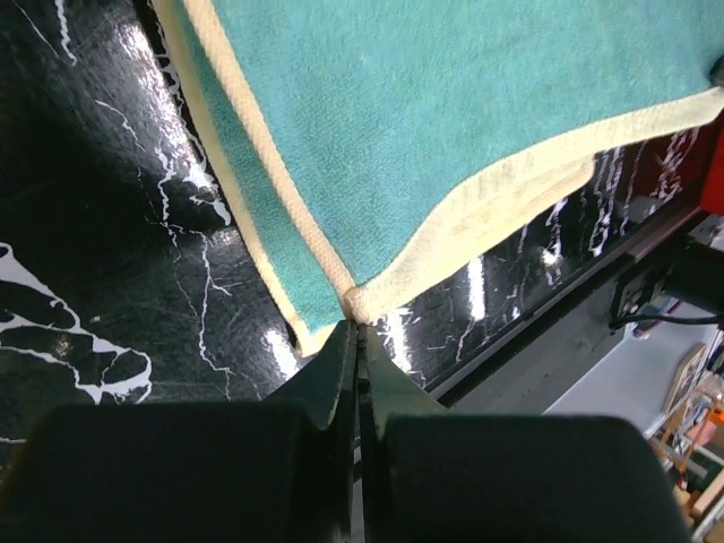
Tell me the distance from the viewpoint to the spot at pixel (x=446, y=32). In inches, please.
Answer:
6.7
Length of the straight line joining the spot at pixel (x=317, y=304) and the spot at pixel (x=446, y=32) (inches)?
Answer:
5.1
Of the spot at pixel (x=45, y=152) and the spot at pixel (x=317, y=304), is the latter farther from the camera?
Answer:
Yes.
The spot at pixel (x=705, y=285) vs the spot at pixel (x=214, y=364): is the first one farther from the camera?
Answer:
Yes.
